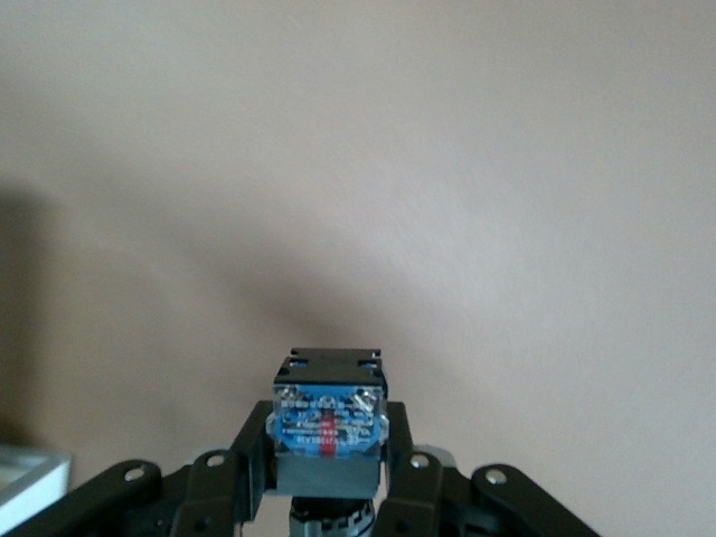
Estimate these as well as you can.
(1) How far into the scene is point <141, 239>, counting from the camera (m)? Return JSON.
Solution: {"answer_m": 0.290}
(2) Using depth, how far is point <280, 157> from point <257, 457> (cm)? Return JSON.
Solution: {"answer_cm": 20.3}
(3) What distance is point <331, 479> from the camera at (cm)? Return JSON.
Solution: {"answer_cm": 13.0}
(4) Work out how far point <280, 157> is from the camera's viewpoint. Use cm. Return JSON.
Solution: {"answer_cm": 28.4}
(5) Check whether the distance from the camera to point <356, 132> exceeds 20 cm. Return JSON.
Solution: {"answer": true}
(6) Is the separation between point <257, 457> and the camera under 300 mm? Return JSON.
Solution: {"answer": true}
